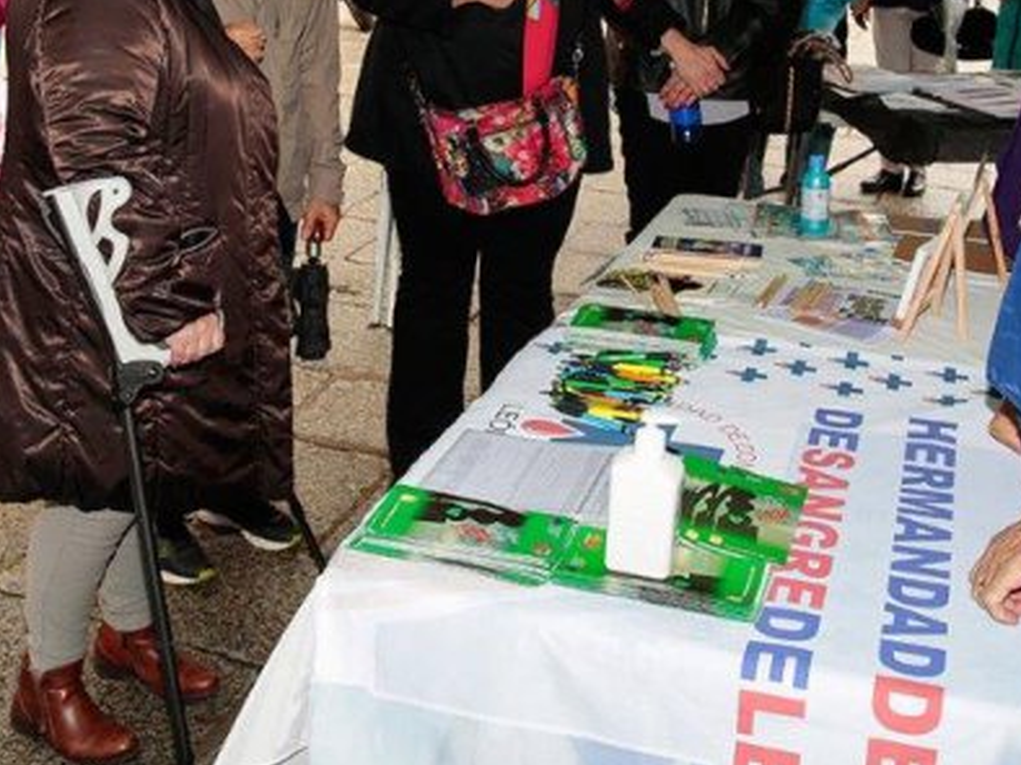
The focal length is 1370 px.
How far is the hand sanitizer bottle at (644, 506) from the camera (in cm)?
149.2
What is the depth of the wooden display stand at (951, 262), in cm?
242.8
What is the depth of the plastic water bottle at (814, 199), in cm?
303.7
